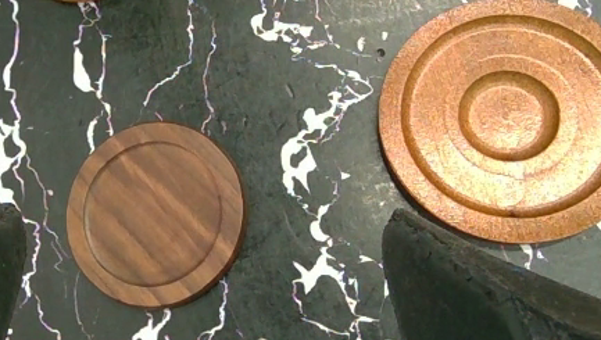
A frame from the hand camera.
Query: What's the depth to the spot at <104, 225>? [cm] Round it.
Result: 28 centimeters.
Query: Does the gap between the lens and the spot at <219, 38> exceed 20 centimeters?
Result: Yes.
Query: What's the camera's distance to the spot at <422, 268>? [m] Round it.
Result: 0.13 meters.
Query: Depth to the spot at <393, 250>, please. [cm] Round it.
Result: 15 centimeters.
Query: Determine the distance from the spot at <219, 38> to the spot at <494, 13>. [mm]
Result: 129 millimeters.
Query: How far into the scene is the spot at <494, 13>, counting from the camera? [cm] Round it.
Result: 28 centimeters.
